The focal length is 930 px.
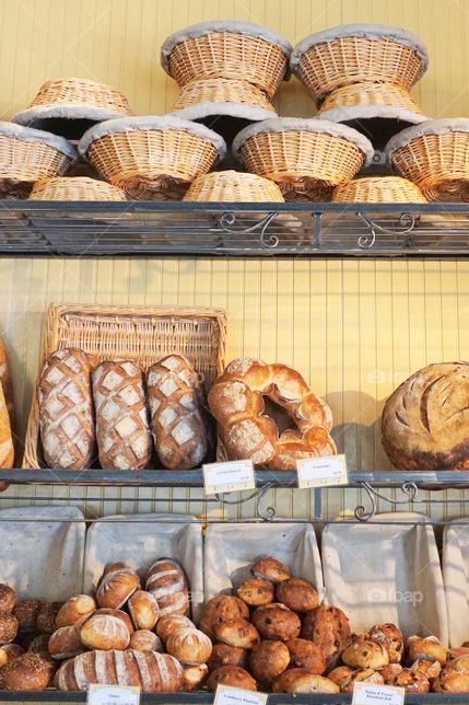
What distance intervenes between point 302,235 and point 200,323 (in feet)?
1.24

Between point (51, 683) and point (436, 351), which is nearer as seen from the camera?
point (51, 683)

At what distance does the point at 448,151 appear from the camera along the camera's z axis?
230cm

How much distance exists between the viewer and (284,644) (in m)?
2.25

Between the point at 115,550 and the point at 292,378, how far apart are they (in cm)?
68

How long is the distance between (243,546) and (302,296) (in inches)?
28.9

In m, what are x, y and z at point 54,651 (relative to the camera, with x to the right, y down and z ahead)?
(-0.42, 0.71, 2.28)

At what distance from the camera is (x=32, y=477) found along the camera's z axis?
225 cm

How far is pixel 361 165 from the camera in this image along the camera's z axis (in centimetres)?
244

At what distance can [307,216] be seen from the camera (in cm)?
243

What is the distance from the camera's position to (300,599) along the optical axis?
2.37 metres

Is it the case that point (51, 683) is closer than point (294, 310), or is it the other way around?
point (51, 683)

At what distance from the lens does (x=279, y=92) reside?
2892 mm

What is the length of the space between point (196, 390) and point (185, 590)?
51 centimetres

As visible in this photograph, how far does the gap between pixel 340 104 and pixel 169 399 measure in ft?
2.93

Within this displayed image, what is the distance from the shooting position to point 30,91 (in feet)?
9.64

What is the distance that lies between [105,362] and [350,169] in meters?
0.81

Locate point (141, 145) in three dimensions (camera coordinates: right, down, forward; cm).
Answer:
(-23, -52, 235)

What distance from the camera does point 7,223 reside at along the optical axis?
8.36 feet

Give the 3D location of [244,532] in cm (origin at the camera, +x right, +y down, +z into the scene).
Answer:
(3, 48, 255)
